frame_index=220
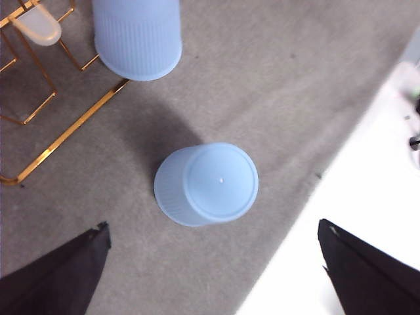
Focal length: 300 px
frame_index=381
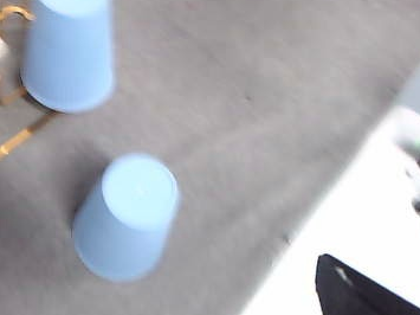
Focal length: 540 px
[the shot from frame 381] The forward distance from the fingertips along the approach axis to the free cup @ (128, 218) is 22 centimeters.
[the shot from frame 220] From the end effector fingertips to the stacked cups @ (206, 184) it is 9 centimeters.
